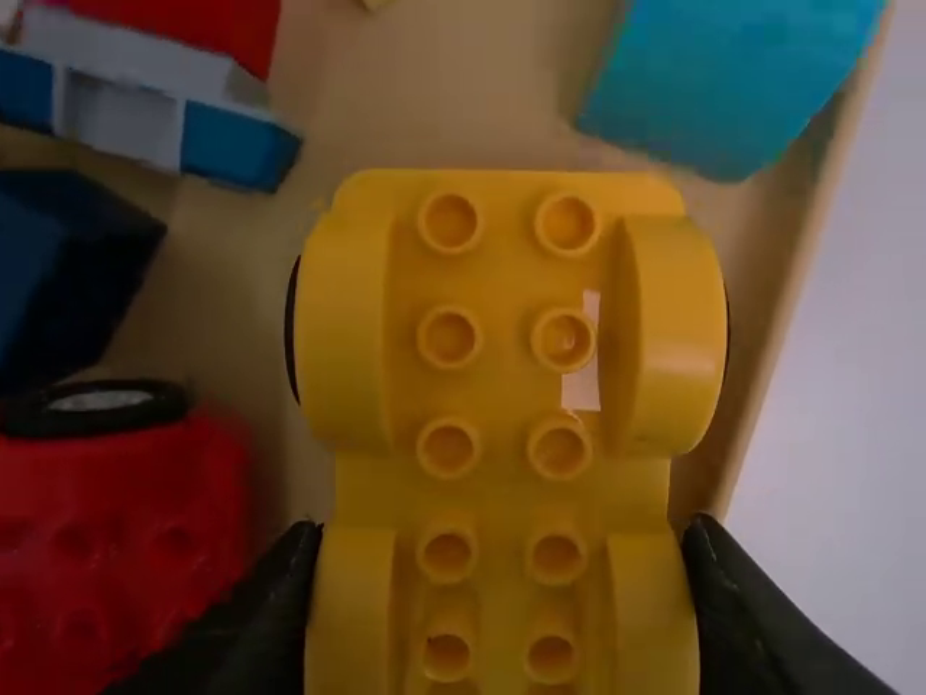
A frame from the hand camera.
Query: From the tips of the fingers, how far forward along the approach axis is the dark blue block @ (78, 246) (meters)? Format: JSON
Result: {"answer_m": 0.009}
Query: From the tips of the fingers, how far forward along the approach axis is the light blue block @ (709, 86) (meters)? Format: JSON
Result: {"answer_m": 0.023}
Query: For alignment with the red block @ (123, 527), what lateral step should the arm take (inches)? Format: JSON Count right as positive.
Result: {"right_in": -2.2}
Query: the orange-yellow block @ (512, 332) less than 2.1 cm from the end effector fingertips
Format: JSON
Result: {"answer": false}
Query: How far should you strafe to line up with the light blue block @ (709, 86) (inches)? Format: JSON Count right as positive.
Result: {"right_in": 1.4}
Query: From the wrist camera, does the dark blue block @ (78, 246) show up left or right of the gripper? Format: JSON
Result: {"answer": "left"}
